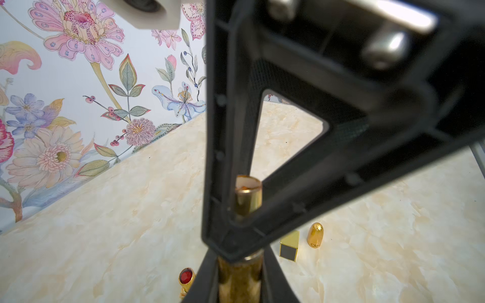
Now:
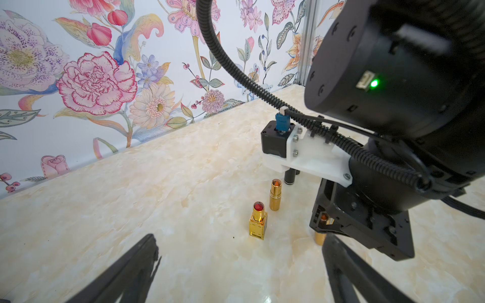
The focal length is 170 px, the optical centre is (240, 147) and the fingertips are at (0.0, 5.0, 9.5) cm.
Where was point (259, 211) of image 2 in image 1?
[187, 281]
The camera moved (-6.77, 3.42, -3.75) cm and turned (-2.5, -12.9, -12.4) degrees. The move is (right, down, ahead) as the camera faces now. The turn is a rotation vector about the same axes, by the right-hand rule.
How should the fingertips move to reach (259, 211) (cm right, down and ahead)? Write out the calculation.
In image 1: (187, 281)
Lens distortion: small
Corrected for the turn = (187, 281) rotated by (2.5, 12.9, 12.4) degrees = (204, 253)
Parallax in x = 204 - 259 = -55 px
Pixels from centre = 204 - 240 = -36 px
Depth = (focal length * move right - pixels from centre * move ahead) / parallax = (170 * (-6.77) - (-36) * (-3.75)) / (-55) = (-1150.9 - 135) / (-55) = -1285.9 / (-55) = 23.4 cm
Right of the camera ~ 2.6 cm
Down from the camera ~ 8.2 cm
Offset = (right, down, depth) - fingertips = (2.6, 8.2, 23.4) - (0.0, 5.0, 9.5) = (2.6, 3.2, 13.9) cm
Between the fingers? no
